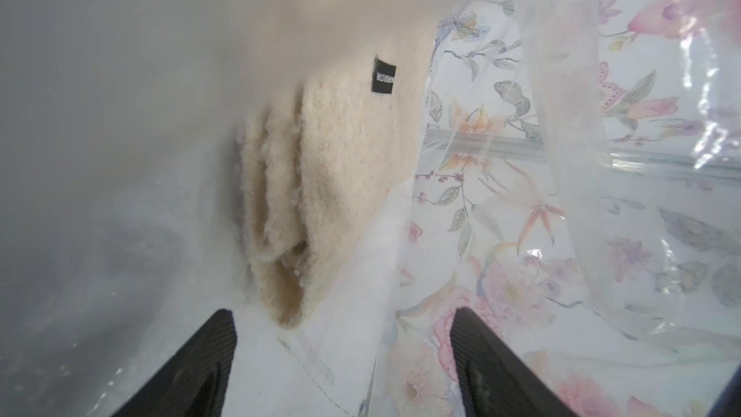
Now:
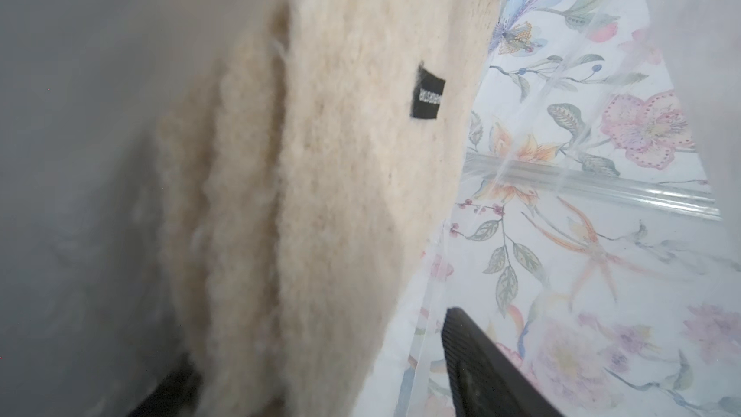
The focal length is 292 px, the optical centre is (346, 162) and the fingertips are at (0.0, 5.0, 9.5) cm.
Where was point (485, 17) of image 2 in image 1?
[428, 17]
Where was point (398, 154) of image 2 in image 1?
[365, 115]
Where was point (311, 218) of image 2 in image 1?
[317, 143]
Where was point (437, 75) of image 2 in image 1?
[388, 63]
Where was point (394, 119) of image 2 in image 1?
[361, 92]
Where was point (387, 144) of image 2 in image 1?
[357, 107]
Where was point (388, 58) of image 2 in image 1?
[355, 54]
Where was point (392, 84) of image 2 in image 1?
[358, 69]
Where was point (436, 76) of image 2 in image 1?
[387, 63]
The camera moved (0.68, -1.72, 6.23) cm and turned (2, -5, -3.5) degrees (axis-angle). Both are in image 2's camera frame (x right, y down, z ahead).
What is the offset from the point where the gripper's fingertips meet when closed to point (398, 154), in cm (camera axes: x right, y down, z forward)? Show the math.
Same point in image 1: (365, 115)
Lens distortion: small, but non-square pixels can throw off triangulation
Depth ≈ 13.0 cm
Right of the camera = (x - centre x) · depth / focal length = (398 - 346) · 13.0 / 292 = 2.3 cm
Down from the camera = (y - centre y) · depth / focal length = (154 - 162) · 13.0 / 292 = -0.4 cm
Offset = (right, down, depth) - fingertips = (2.3, -0.4, 13.0) - (0.0, 5.0, 9.5) = (2.3, -5.4, 3.5) cm
Between the fingers? no
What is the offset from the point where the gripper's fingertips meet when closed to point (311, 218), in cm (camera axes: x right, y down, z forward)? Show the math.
Same point in image 1: (317, 143)
Lens distortion: small, but non-square pixels can throw off triangulation
Depth ≈ 7.7 cm
Right of the camera = (x - centre x) · depth / focal length = (311 - 346) · 7.7 / 292 = -0.9 cm
Down from the camera = (y - centre y) · depth / focal length = (218 - 162) · 7.7 / 292 = 1.5 cm
Offset = (right, down, depth) - fingertips = (-0.9, 1.5, 7.7) - (0.0, 5.0, 9.5) = (-0.9, -3.5, -1.8) cm
Between the fingers? no
